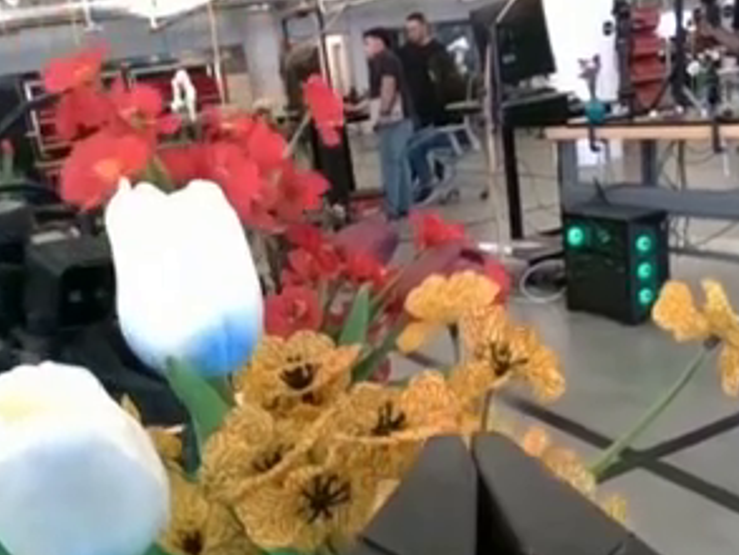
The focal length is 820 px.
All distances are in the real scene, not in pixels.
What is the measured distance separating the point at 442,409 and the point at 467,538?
0.417 ft

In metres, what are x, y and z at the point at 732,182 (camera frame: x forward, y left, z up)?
(3.650, -1.612, 0.417)

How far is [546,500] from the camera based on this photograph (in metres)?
0.083

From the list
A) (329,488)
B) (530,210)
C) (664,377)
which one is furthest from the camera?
(530,210)

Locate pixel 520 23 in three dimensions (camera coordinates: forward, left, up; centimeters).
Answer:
(415.5, -75.1, 124.9)

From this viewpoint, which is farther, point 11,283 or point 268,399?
point 11,283

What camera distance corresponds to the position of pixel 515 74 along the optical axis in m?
4.226

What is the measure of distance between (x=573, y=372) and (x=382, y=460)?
312.4 centimetres

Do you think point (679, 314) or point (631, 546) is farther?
point (679, 314)

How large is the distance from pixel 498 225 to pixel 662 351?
1.881m

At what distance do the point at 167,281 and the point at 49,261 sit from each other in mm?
336

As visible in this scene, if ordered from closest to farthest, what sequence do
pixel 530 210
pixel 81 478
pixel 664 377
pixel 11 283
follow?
pixel 81 478 → pixel 11 283 → pixel 664 377 → pixel 530 210

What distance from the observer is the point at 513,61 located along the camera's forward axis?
4.205m

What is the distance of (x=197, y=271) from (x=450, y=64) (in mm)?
5198

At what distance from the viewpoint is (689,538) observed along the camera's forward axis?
2011mm

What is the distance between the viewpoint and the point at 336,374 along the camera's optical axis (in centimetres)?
20.8

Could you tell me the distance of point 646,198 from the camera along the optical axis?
12.143 feet

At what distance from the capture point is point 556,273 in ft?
14.242

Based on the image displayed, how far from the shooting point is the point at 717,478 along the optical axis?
89.41 inches

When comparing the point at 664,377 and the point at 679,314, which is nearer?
the point at 679,314

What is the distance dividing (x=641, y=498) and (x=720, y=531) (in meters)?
0.248

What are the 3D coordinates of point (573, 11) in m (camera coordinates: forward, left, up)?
(3.845, -0.938, 1.214)

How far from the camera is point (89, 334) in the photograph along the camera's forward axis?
49.3cm
